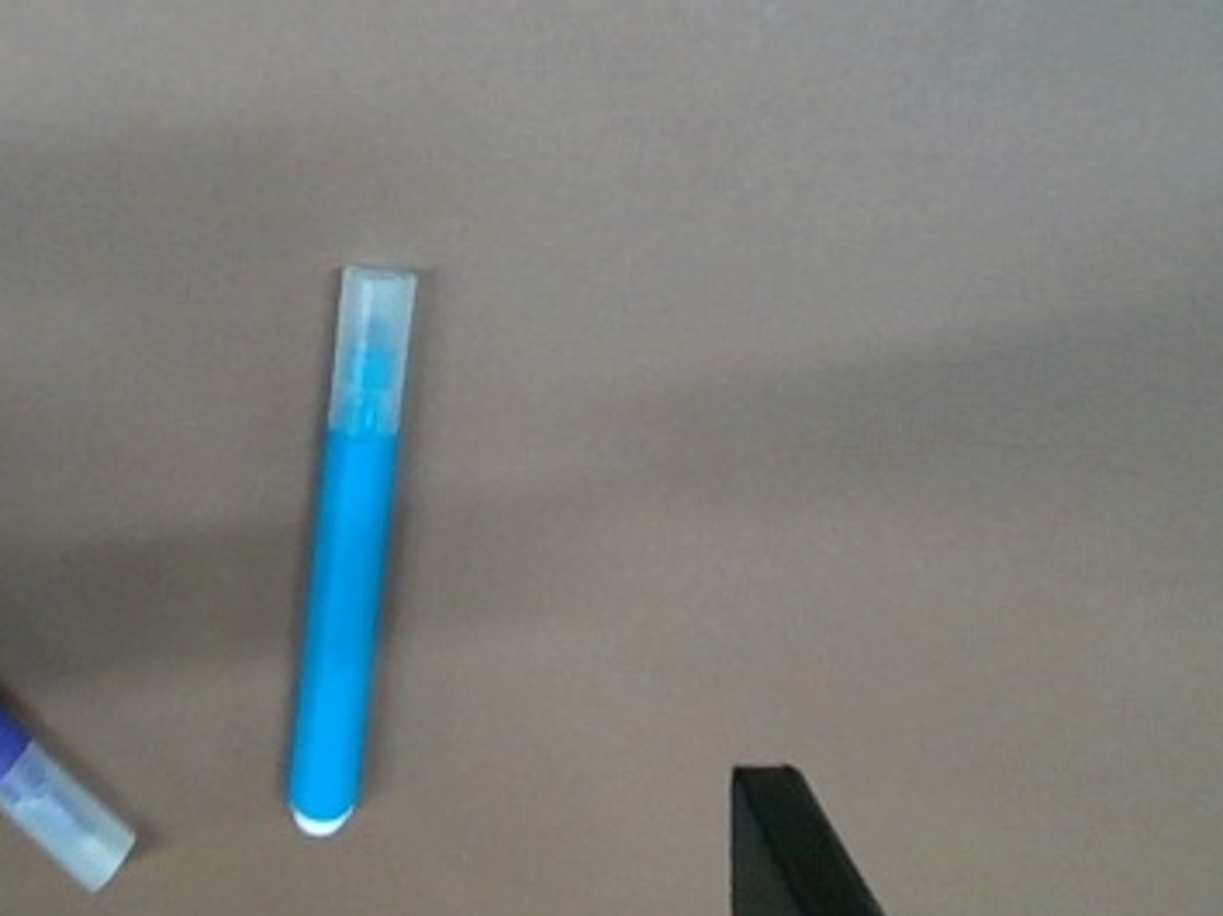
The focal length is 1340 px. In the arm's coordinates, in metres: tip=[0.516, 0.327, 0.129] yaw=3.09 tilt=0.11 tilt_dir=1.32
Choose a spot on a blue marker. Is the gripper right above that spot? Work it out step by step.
Blue marker: pixel (357, 554)
Going straight down, the gripper lands at: (382, 449)
Offset right in the picture: about -0.006 m
Offset up in the picture: about -0.023 m
Picture right, in the arm's axes = (cos(yaw), sin(yaw)) = (cos(3.09), sin(3.09)) = (-0.999, 0.052)
Picture up, in the arm's axes = (-sin(yaw), cos(yaw)) = (-0.052, -0.999)
Move = offset right * picture right + offset up * picture up = -0.006 * (-0.999, 0.052) + (-0.023) * (-0.052, -0.999) = (0.007, 0.023) m
Target = tip + move = (0.516, 0.327) + (0.007, 0.023) = (0.523, 0.350) m
Distance to move = sqrt(0.007^2 + 0.023^2) = 0.024 m
Lined up (within 0.02 m)? 0.024 >= 0.02, so no
